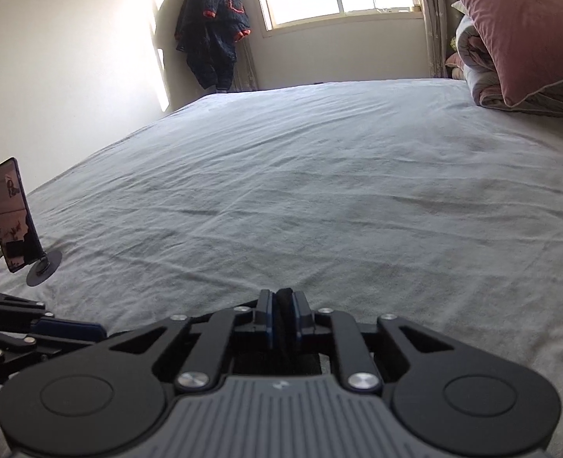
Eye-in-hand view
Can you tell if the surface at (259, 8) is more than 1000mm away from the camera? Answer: Yes
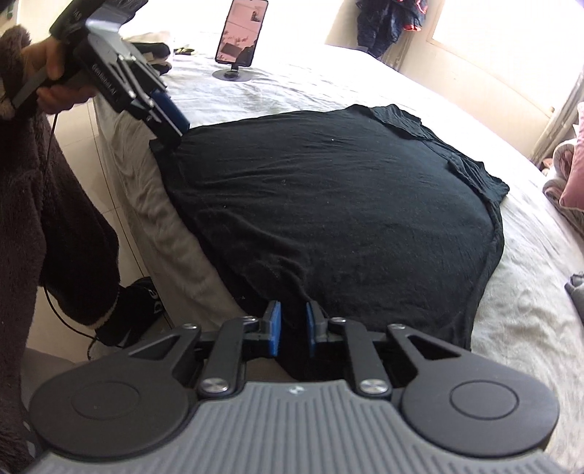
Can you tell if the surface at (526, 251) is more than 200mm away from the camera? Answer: Yes
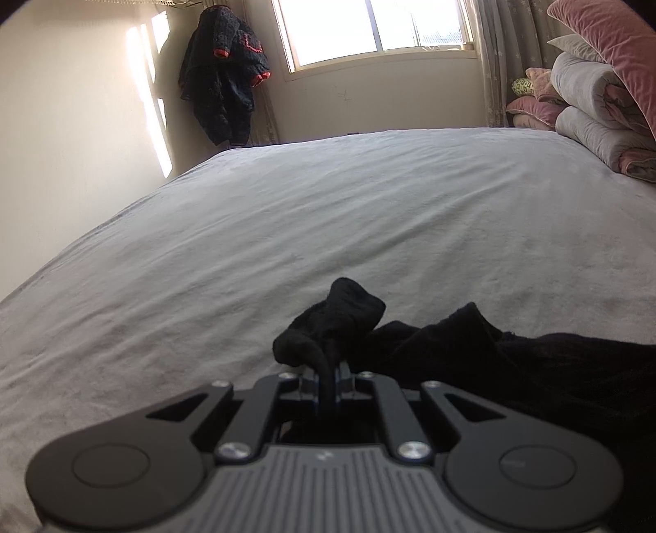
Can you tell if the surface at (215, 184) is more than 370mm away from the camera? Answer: Yes
